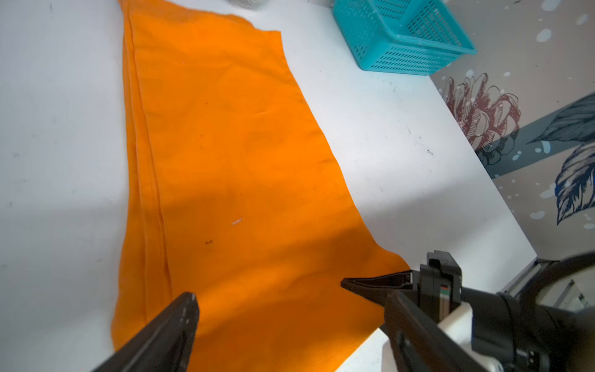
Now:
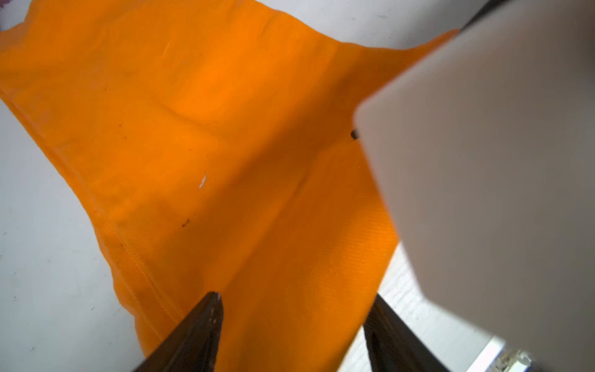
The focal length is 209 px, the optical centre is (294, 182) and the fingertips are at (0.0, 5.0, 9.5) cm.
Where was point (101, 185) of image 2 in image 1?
[165, 169]
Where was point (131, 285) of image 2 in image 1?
[149, 265]
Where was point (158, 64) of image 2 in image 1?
[251, 116]
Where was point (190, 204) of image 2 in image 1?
[218, 230]
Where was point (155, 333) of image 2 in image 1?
[146, 314]
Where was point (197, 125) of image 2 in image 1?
[254, 180]
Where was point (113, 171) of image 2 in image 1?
[179, 165]
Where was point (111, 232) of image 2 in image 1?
[154, 210]
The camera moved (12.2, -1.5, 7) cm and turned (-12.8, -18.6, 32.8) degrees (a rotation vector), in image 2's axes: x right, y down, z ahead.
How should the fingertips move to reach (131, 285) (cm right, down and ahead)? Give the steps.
Match in image 1: (149, 265)
Lens distortion: small
Corrected for the turn = (149, 265) rotated by (12.8, 18.6, -32.8) degrees = (279, 246)
Shift in x = 279 - 131 = 148 px
Pixels from centre = 279 - 294 = -15 px
Depth = (focal length · move right - pixels from centre · move ahead) / shift = (209 · 12.2 - (-15) · 7) / 148 = (2549.8 - (-105)) / 148 = 2654.8 / 148 = 17.9 cm
Right of the camera ≈ -14.0 cm
Down from the camera ≈ 8.4 cm
From the fingertips = (right, down, depth) - fingertips = (-14.0, 8.4, 17.9) - (0.0, 5.0, 9.5) = (-14.0, 3.4, 8.4) cm
Would closing now pinch that exact spot? no
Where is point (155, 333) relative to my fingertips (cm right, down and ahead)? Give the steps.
Match in image 1: (146, 314)
Lens distortion: small
Corrected for the turn = (146, 314) rotated by (12.8, 18.6, -32.8) degrees = (299, 277)
Shift in x = 299 - 155 = 144 px
Pixels from centre = 299 - 294 = 5 px
Depth = (focal length · move right - pixels from centre · move ahead) / shift = (209 · 12.2 - 5 · 7) / 144 = (2549.8 - 35) / 144 = 2514.8 / 144 = 17.5 cm
Right of the camera ≈ -11.7 cm
Down from the camera ≈ 11.9 cm
From the fingertips = (right, down, depth) - fingertips = (-11.7, 11.9, 17.5) - (0.0, 5.0, 9.5) = (-11.7, 6.9, 8.0) cm
Would closing now pinch that exact spot? no
